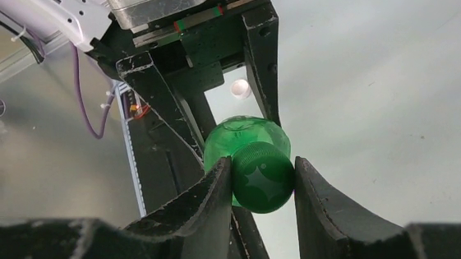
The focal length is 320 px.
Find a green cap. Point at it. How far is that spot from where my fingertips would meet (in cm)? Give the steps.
Where the fingertips would meet: at (264, 163), depth ≈ 14.9 cm
Green cap: at (261, 169), depth ≈ 13.4 cm
Ahead = object depth − fingertip depth = 13.4 − 14.9 = -1.5 cm
Right of the fingertips ≈ -0.1 cm
Down from the fingertips ≈ 0.1 cm
Distance = √(ahead² + right² + down²) = √((-1.5)² + (-0.1)² + 0.1²) = 1.5 cm
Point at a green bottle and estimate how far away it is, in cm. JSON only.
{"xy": [256, 143], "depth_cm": 14.4}
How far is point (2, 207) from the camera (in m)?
0.589
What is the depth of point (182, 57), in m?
0.232
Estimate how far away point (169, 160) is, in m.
0.511
